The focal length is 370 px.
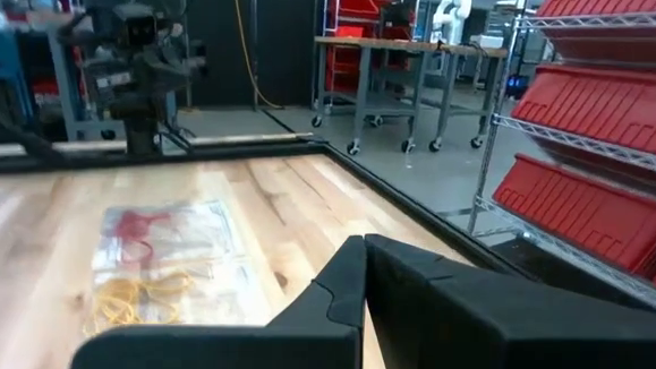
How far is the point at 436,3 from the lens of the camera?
416.0cm

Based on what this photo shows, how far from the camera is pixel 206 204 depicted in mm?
538

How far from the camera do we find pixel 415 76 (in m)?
3.522

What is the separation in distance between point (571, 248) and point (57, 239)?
4.333ft

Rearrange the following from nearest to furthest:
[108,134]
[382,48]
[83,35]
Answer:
[83,35]
[108,134]
[382,48]

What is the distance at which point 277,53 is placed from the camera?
4.438 meters

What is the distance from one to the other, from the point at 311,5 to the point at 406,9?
1.149 m

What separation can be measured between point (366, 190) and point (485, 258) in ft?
0.795

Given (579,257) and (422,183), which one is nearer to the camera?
(579,257)

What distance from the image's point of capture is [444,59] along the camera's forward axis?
358.9cm

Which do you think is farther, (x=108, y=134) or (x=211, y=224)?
(x=108, y=134)

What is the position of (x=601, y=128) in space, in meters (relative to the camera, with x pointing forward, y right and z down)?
(1.058, 0.794, -0.163)

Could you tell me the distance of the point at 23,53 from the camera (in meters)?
2.256

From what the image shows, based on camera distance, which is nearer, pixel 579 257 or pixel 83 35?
pixel 83 35

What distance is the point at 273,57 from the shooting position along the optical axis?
444.0cm

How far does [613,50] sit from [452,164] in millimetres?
2155

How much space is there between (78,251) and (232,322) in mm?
216

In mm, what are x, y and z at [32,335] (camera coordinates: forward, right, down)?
(294, -239, 122)

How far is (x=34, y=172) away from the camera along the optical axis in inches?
23.88

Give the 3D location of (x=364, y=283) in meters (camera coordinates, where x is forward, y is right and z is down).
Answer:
(0.076, 0.007, 0.020)

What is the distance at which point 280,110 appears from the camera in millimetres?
4622

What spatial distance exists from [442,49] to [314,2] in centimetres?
176.0

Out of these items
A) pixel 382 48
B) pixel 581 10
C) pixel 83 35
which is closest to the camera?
pixel 83 35
